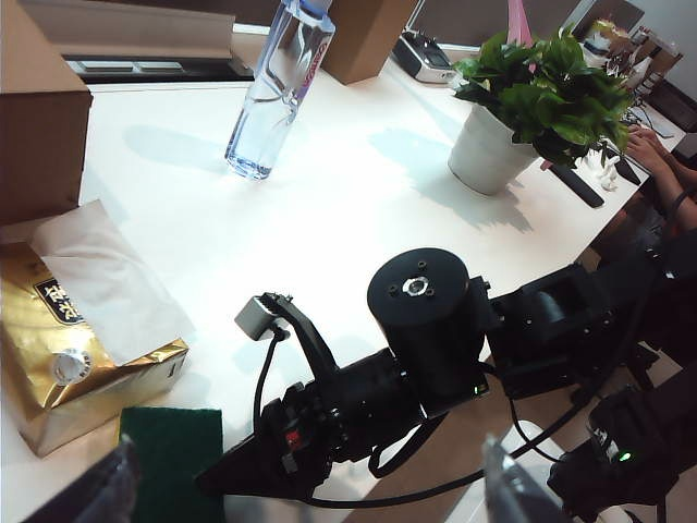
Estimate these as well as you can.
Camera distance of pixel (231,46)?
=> 85.6 cm.
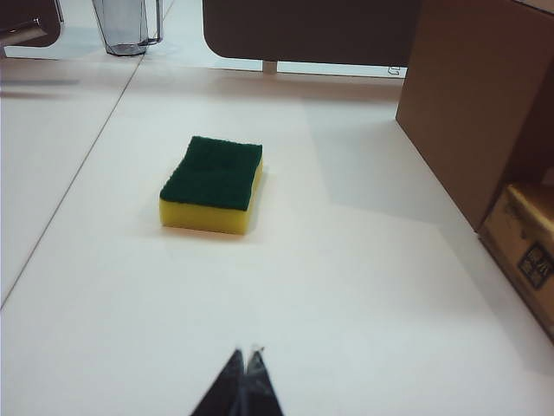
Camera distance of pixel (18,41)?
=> 47.9 cm.
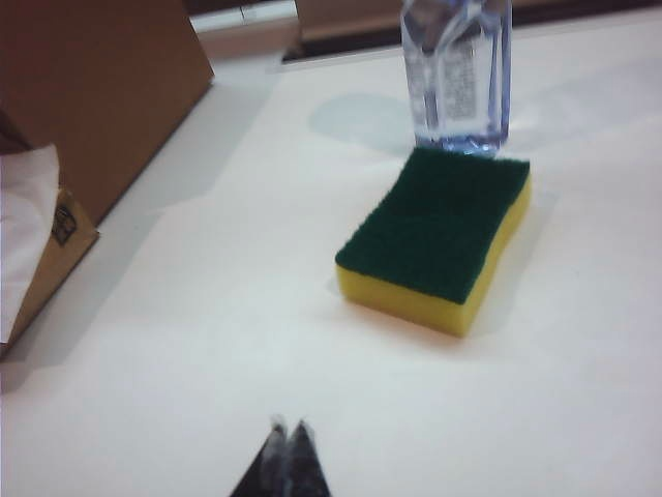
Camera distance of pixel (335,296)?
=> 25.9 cm.
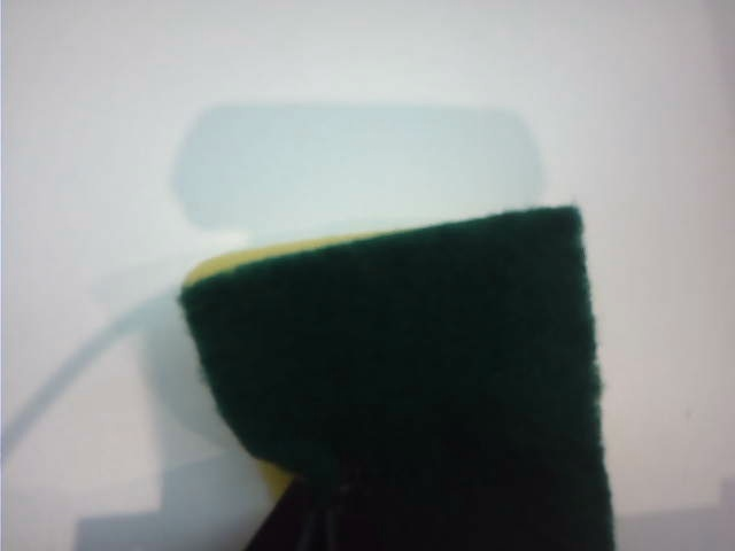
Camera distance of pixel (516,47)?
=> 12.6 cm.
